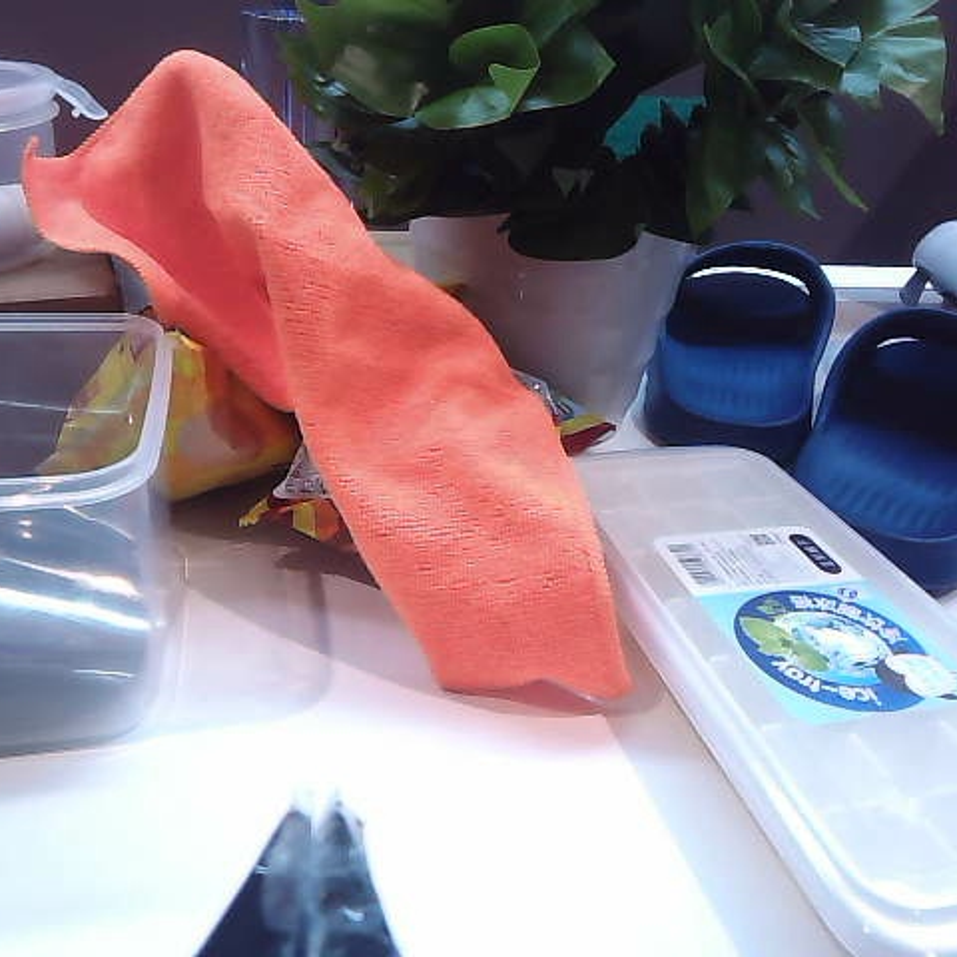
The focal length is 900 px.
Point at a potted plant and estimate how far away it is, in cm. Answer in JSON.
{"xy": [583, 120], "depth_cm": 35.0}
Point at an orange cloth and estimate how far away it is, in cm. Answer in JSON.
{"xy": [383, 399], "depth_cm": 33.5}
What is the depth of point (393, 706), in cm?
32.5
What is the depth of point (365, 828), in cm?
27.9
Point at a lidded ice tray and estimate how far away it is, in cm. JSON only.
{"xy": [802, 680], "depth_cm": 29.4}
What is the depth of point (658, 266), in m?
0.441
